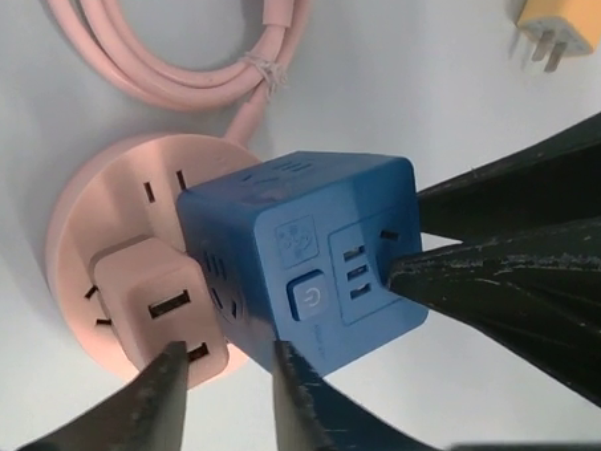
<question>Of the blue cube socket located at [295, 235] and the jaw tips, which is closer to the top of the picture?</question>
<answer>The blue cube socket located at [295, 235] is nearer the top of the picture than the jaw tips.</answer>
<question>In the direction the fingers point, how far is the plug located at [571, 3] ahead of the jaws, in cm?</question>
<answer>Roughly 18.7cm ahead of the tips.</answer>
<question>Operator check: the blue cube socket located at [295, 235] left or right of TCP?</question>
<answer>My answer: right.</answer>
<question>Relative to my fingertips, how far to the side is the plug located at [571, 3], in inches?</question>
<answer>I'd say 6.6in right.</answer>
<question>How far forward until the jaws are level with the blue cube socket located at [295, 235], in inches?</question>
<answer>Something like 0.9in.</answer>
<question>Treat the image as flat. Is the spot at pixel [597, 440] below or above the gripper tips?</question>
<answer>In the image, the spot at pixel [597, 440] is below the gripper tips.</answer>
